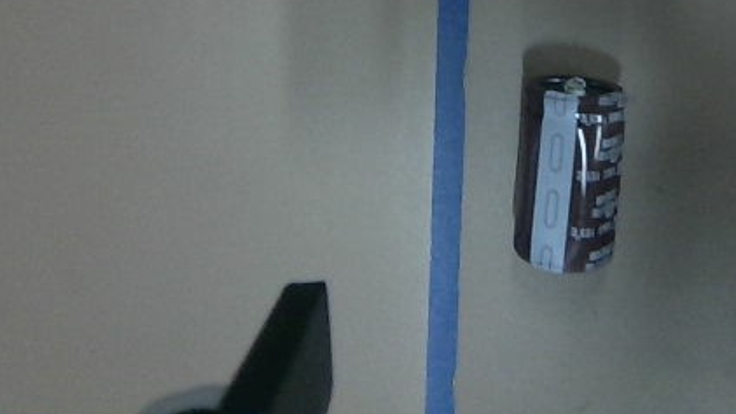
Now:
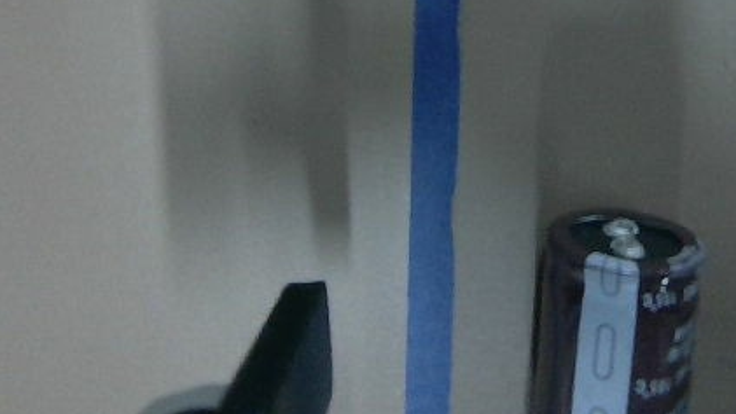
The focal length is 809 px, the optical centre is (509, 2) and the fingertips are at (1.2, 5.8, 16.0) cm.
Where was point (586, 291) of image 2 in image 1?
[545, 114]
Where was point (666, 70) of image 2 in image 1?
out of view
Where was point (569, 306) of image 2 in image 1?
[535, 126]
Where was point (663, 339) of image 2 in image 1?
[594, 145]
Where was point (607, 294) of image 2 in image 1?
[558, 114]
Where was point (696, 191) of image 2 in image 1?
[630, 66]
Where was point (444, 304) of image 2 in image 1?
[459, 139]
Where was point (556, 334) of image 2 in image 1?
[529, 148]
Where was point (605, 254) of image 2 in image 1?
[558, 91]
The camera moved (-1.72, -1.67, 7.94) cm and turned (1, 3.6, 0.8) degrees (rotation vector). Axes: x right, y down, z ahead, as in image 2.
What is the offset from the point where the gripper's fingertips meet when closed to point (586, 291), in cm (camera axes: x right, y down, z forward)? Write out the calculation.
In image 1: (545, 114)
Lens distortion: small
With the camera's turn undone = (545, 114) rotated by (-1, -3.6, -0.8) degrees = (496, 128)
Shift in y = 128 - 291 = -163 px
Pixels from centre = 128 - 2 = 126 px
Depth = (focal length * move down - pixels from centre * move ahead) / shift = (809 * (-1.67) - 126 * 7.94) / (-163) = (-1351.03 - 1000.44) / (-163) = -2351.47 / (-163) = 14.4 cm
Right of the camera = (x - centre x) * depth / focal length = (586 - 509) * 14.4 / 809 = 1.4 cm
Down from the camera = (y - centre y) * depth / focal length = (291 - 2) * 14.4 / 809 = 5.1 cm
Offset = (right, down, depth) - fingertips = (1.4, 5.1, 14.4) - (1.2, 5.8, 16.0) = (0.2, -0.7, -1.6) cm
If I closed now, would that point be between the fingertips? yes
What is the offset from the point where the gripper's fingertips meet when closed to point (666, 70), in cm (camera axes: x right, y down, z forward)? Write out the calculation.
In image 1: out of view, so can't triangulate
Depth by eye ≈ 16.6 cm
Right of the camera = (x - centre x) * depth / focal length = (666 - 509) * 16.6 / 809 = 3.2 cm
Down from the camera = (y - centre y) * depth / focal length = (70 - 2) * 16.6 / 809 = 1.4 cm
Offset = (right, down, depth) - fingertips = (3.2, 1.4, 16.6) - (1.2, 5.8, 16.0) = (2.0, -4.4, 0.6) cm
If I closed now, would that point be between the fingertips? no
